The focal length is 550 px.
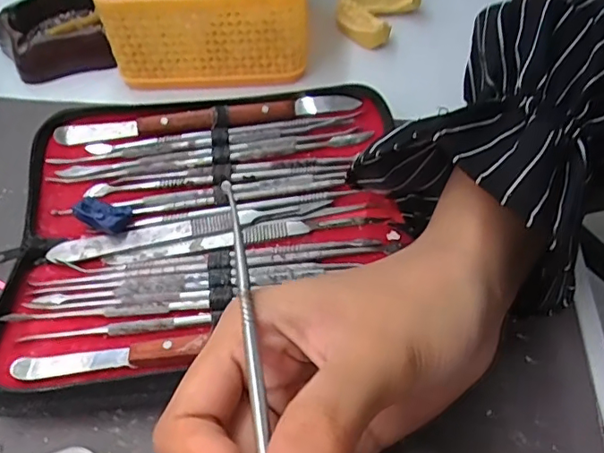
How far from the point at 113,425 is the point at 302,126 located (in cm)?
17.7

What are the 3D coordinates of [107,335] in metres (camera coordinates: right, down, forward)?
(-0.082, 0.046, 0.232)

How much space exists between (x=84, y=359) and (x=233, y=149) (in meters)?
0.133

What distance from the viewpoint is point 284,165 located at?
0.294 metres

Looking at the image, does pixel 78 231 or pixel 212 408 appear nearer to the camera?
pixel 212 408

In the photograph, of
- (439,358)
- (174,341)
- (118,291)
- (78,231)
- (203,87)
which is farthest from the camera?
(203,87)

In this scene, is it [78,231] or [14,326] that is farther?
[78,231]

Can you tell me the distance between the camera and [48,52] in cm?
37.4

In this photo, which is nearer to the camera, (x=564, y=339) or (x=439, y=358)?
(x=439, y=358)

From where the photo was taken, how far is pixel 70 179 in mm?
293

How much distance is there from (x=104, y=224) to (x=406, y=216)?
0.484ft

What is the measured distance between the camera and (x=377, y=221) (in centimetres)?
27.4

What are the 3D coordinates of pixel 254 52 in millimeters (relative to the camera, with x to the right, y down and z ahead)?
(-31, -112, 350)

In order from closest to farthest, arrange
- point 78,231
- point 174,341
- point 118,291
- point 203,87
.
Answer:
point 174,341
point 118,291
point 78,231
point 203,87

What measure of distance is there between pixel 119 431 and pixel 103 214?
10.4 centimetres

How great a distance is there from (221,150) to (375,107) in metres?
0.091

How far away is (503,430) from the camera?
21.1 cm

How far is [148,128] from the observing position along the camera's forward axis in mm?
303

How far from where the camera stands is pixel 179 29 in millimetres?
337

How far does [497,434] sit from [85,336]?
0.171 meters

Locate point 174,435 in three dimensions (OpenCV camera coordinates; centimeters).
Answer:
(-3.5, 5.7, 15.0)

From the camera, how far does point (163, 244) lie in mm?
268

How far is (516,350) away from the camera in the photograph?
0.763ft
